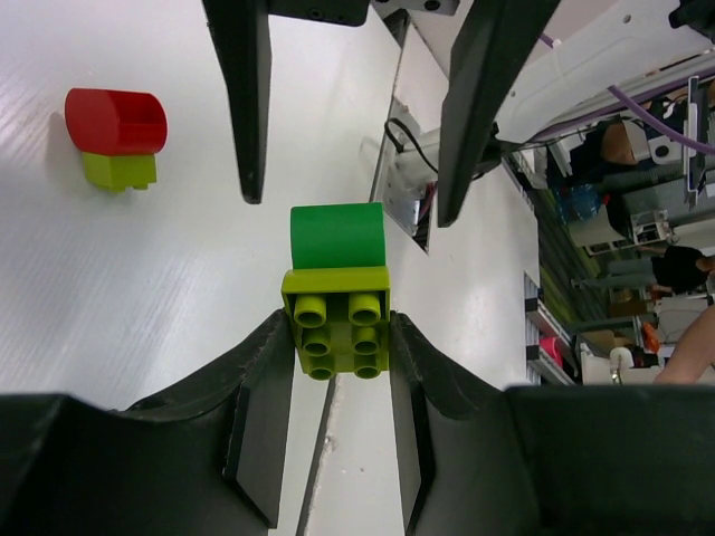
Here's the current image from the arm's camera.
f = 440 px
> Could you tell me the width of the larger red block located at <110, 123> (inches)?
roughly 1.5 in
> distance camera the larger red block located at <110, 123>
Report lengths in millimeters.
The larger red block located at <110, 123> sits about 253 mm away.
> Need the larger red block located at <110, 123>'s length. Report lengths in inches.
Around 2.5 in, longest side.
